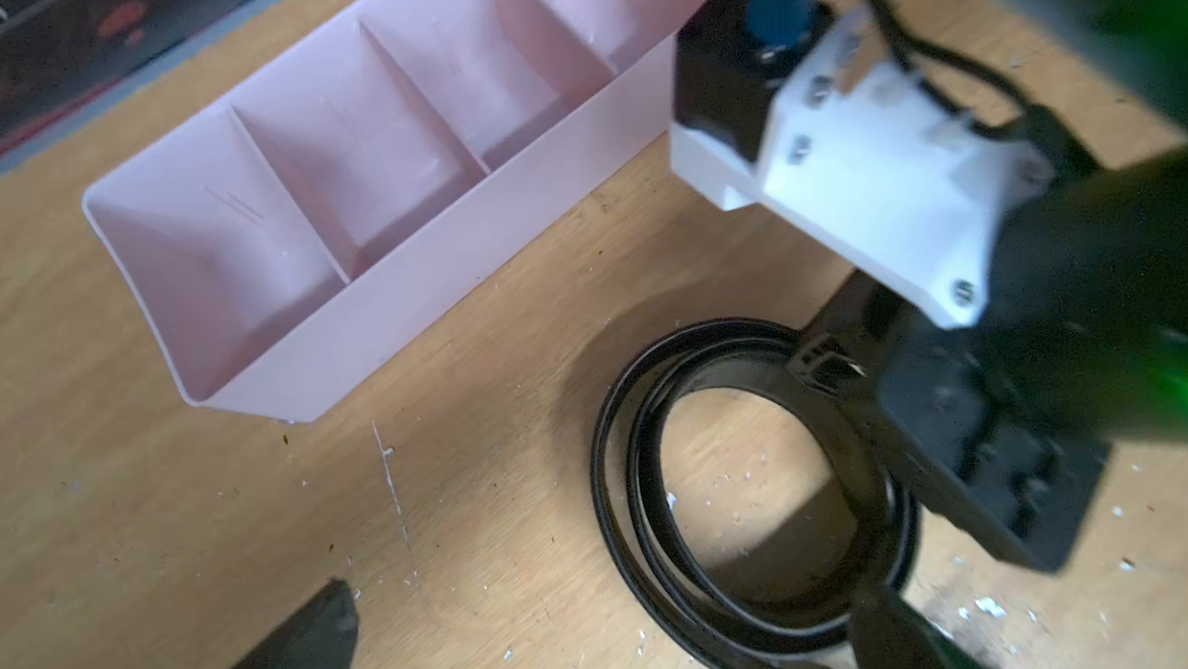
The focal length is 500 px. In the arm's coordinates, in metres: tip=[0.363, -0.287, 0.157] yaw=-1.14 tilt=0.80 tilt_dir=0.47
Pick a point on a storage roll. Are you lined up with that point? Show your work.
Storage roll: pixel (649, 524)
Spot straight below the gripper: (593, 536)
Error right in the image ≈ 0.025 m
Error up in the image ≈ 0.006 m
Image right, in the arm's axes = (cos(yaw), sin(yaw)) = (cos(-1.14), sin(-1.14)) = (0.418, -0.909)
Image up, in the arm's axes = (-sin(yaw), cos(yaw)) = (0.909, 0.418)
Move = error right × image right + error up × image up = 0.025 × (0.418, -0.909) + 0.006 × (0.909, 0.418) = (0.016, -0.020) m
Target = tip + move = (0.363, -0.287) + (0.016, -0.020) = (0.379, -0.307) m
Length of the move = √(0.016² + (-0.020)²) = 0.026 m
Lined up (within 0.02 m)? 0.026 ≥ 0.02, so no
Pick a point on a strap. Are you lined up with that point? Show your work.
Strap: pixel (676, 592)
Spot straight below the gripper: (593, 536)
Error right in the image ≈ 0.035 m
Error up in the image ≈ -0.018 m
Image right, in the arm's axes = (cos(yaw), sin(yaw)) = (cos(-1.14), sin(-1.14)) = (0.418, -0.909)
Image up, in the arm's axes = (-sin(yaw), cos(yaw)) = (0.909, 0.418)
Move = error right × image right + error up × image up = 0.035 × (0.418, -0.909) + (-0.018) × (0.909, 0.418) = (-0.002, -0.039) m
Target = tip + move = (0.363, -0.287) + (-0.002, -0.039) = (0.361, -0.326) m
Length of the move = √((-0.002)² + (-0.039)²) = 0.039 m
Lined up (within 0.02 m)? 0.039 ≥ 0.02, so no
